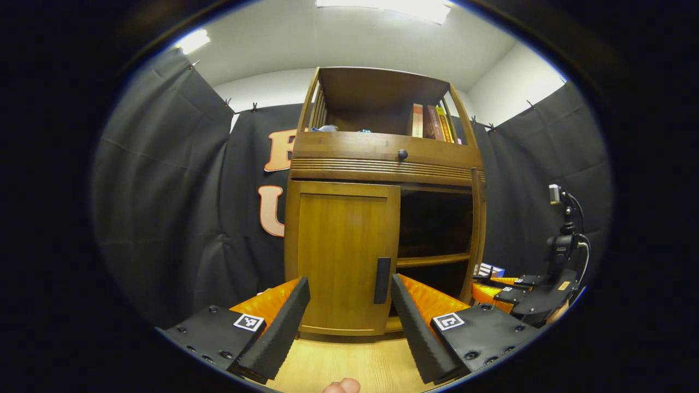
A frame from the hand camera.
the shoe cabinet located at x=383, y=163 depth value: 44.4 cm
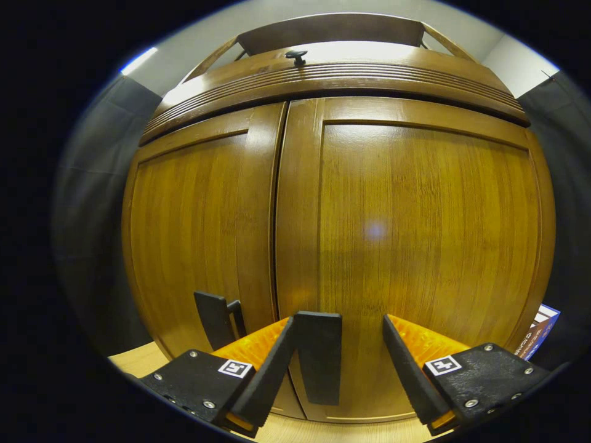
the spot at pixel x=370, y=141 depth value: 13.2 cm
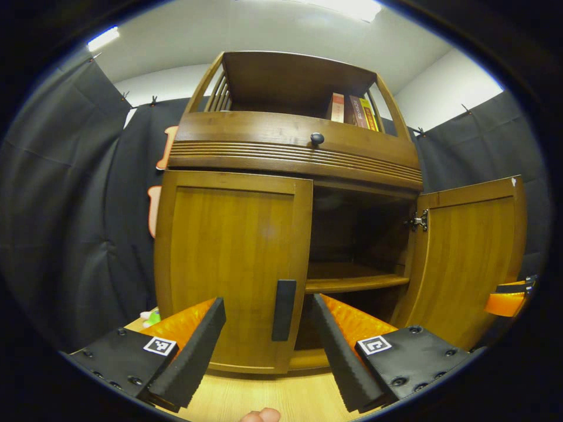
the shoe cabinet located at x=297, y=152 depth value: 34.8 cm
